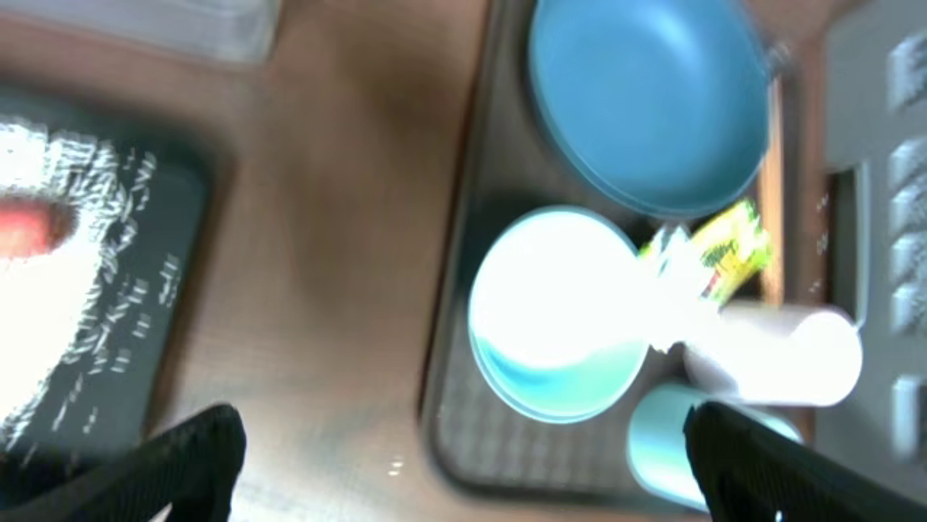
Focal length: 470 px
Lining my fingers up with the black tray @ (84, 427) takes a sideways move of 19.4 cm left.
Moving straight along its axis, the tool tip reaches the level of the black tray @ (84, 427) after 10.4 cm.
